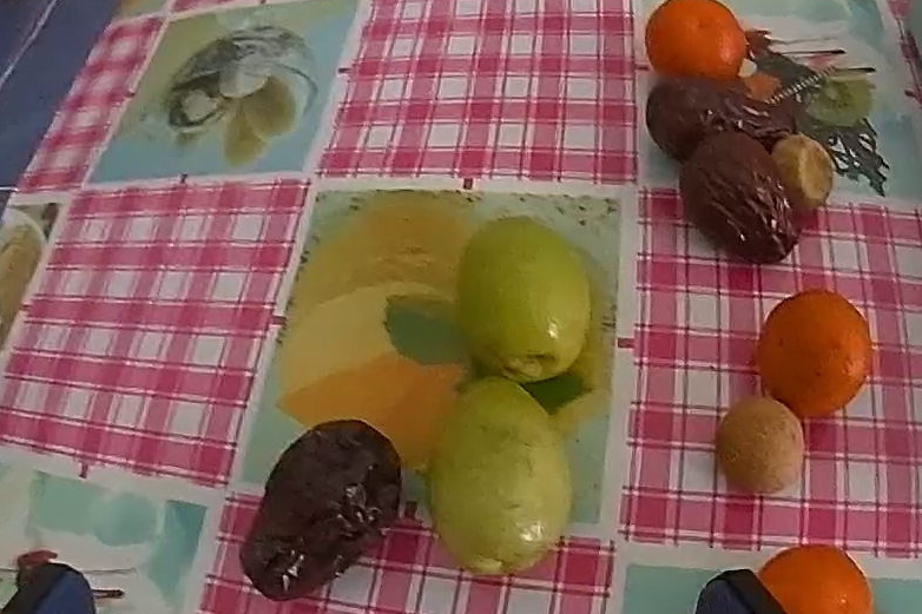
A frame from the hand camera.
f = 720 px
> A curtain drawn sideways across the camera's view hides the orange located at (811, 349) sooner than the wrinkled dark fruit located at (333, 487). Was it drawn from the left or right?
right
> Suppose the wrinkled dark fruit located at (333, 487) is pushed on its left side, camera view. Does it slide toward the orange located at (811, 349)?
yes
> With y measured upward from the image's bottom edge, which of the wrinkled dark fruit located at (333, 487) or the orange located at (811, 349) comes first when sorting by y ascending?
the wrinkled dark fruit
